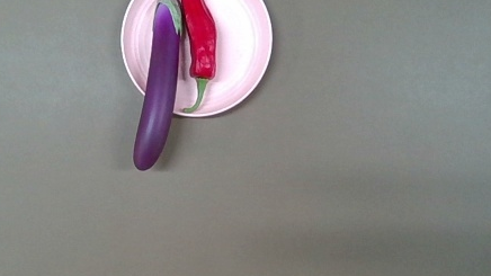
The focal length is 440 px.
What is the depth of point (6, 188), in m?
0.64
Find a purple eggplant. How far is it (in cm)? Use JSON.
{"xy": [153, 128], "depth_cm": 54.5}
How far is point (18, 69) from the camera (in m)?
0.61
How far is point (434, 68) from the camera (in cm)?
58.2
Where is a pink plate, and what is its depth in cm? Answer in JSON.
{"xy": [235, 5], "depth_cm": 57.9}
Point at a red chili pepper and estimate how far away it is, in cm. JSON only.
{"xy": [198, 18], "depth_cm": 55.6}
